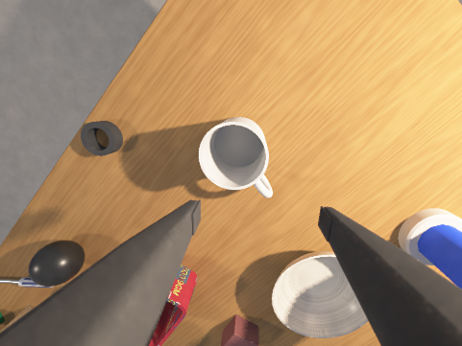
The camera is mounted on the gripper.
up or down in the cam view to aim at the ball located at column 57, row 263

down

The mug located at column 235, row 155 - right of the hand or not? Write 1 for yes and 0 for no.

0

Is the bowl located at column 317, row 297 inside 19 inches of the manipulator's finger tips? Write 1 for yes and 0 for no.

1

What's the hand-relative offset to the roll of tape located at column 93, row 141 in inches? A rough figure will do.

left: 9; up: 1; forward: 7

